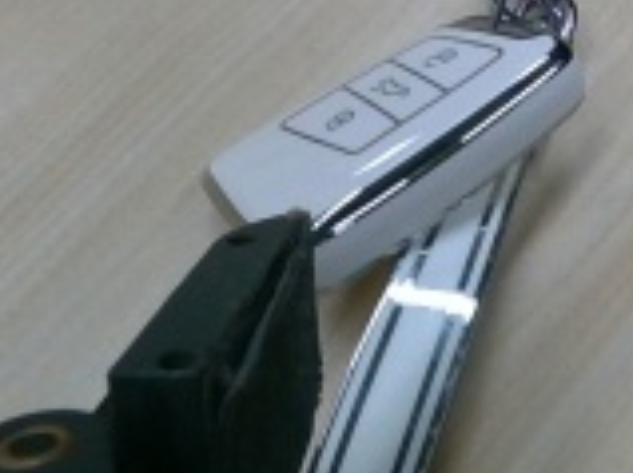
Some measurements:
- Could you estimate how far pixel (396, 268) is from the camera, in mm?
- 149 millimeters, roughly.
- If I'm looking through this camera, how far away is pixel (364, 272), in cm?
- 14.8 centimeters.
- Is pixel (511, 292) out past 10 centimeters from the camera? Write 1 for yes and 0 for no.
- 1
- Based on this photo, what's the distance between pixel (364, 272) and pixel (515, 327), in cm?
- It's about 3.2 centimeters.
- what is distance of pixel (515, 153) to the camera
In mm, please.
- Looks like 147 millimeters.
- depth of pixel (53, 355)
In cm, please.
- Approximately 16.7 centimeters.
